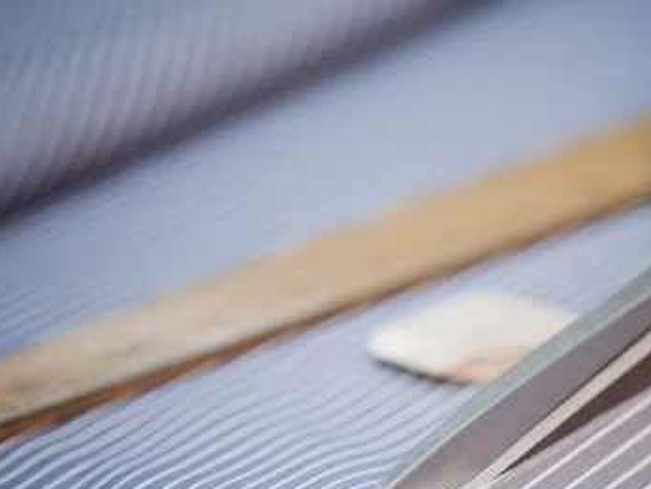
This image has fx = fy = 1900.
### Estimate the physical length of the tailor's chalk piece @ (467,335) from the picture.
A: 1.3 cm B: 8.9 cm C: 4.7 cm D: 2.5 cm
C

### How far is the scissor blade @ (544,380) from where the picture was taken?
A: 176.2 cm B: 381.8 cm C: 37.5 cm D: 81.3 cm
C

